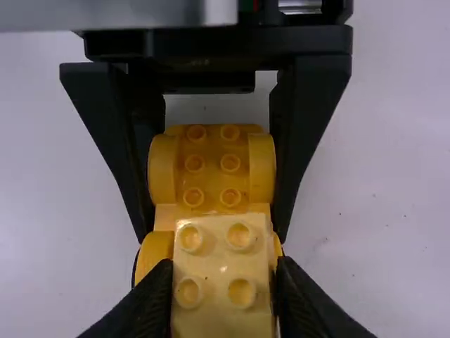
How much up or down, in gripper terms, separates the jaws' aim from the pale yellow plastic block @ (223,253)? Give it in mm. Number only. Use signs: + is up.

+11

